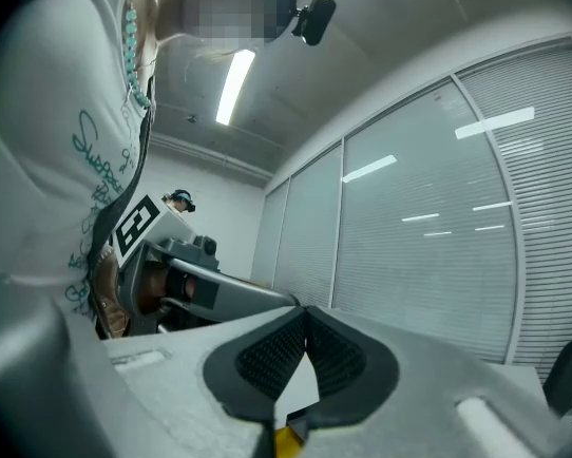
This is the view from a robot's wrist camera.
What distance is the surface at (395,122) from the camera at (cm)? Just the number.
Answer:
92.2
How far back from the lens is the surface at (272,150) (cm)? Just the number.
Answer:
313.4
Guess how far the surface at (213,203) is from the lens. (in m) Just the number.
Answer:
2.933
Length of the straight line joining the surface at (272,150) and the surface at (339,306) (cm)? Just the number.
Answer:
310.7
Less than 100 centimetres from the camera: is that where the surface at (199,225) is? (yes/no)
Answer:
No.
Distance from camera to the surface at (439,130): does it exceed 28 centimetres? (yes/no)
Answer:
Yes.
